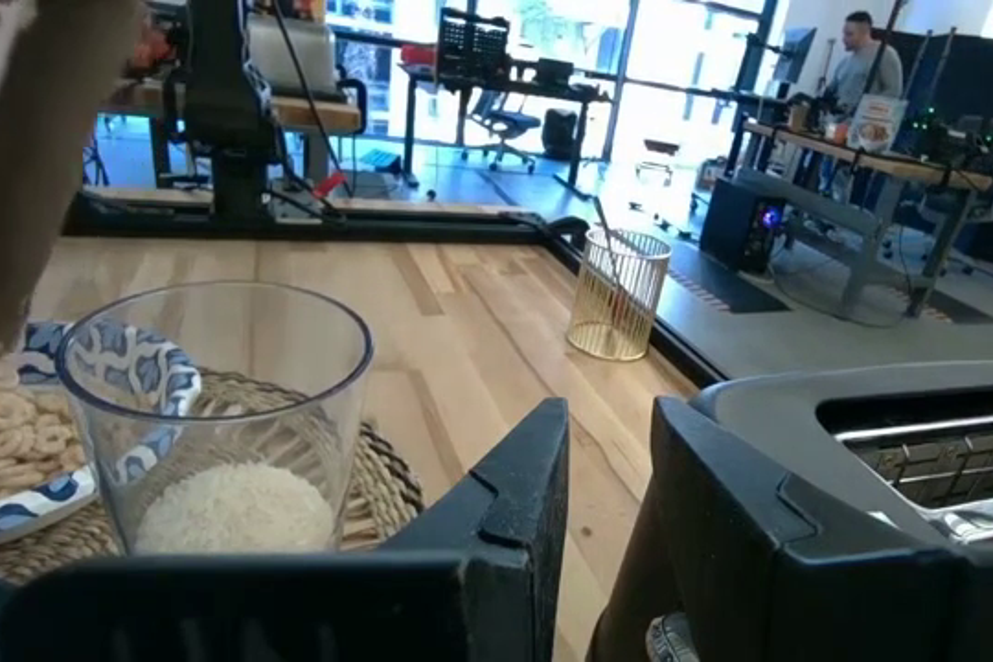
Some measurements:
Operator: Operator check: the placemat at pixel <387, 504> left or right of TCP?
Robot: Left
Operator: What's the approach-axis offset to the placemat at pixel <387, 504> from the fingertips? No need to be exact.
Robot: 178 mm
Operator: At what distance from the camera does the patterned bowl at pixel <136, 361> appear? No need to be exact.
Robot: 190 mm
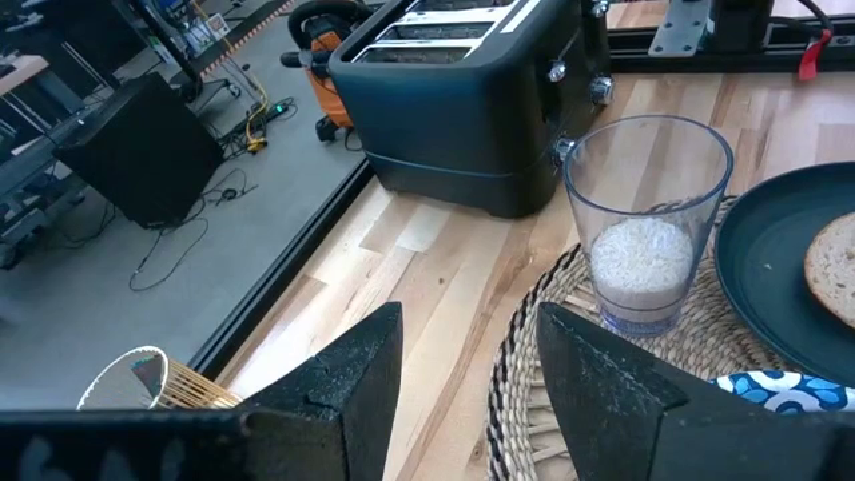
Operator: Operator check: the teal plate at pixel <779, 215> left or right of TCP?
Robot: Right
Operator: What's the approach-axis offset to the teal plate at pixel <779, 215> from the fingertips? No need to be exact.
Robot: 224 mm
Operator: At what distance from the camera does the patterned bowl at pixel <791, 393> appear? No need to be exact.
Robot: 233 mm
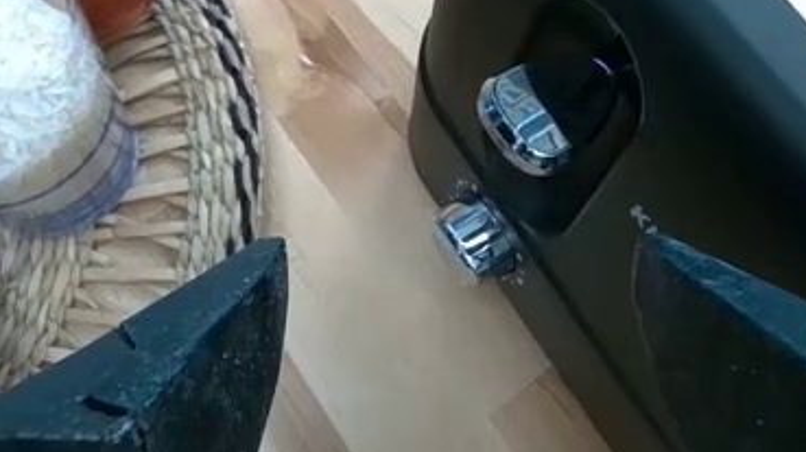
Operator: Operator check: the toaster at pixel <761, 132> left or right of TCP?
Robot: Right
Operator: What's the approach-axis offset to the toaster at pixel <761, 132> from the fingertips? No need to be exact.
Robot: 7 mm
